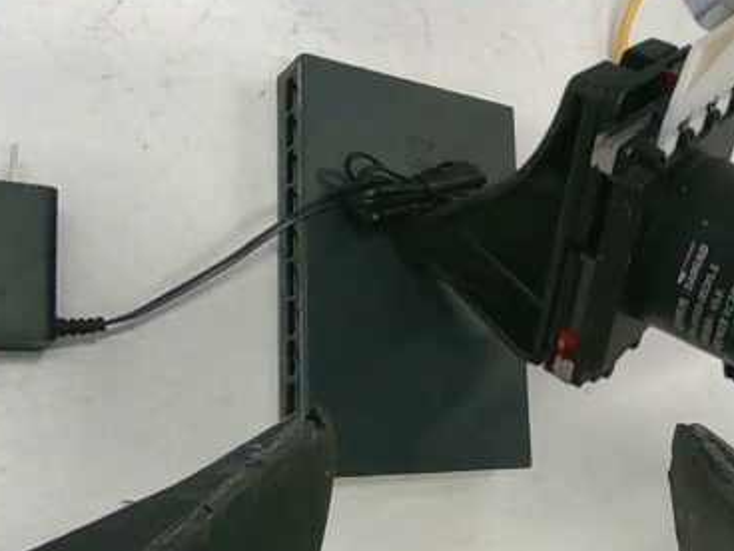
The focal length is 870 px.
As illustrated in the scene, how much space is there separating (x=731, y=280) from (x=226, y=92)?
20.7 cm

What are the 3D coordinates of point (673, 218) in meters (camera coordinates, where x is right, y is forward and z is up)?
(0.087, 0.237, 0.017)

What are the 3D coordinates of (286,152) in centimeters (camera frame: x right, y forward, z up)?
(-2.9, 34.4, 4.6)

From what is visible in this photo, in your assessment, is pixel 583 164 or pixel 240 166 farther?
pixel 240 166

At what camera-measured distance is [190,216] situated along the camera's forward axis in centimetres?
33.3

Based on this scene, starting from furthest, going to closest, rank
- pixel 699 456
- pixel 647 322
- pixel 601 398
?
pixel 601 398, pixel 647 322, pixel 699 456

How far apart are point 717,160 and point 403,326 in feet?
0.451

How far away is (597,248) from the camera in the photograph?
0.831ft

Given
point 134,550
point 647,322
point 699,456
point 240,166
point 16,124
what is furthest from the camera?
point 240,166

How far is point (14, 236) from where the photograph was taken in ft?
0.927

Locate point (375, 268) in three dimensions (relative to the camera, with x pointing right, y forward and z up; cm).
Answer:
(0.5, 33.5, 0.2)

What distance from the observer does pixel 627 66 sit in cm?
25.7

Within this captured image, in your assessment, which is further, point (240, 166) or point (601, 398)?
point (601, 398)

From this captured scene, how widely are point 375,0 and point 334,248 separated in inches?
5.03

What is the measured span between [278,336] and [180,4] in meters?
0.129

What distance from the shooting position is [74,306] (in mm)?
308

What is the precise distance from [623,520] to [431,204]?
18.5 centimetres

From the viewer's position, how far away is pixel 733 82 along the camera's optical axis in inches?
9.02

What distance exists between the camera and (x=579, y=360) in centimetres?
26.4

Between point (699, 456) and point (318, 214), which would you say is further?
point (318, 214)

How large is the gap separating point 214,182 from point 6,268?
0.277 ft

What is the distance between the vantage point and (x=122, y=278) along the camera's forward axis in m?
0.317

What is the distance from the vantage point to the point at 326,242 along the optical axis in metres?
0.328
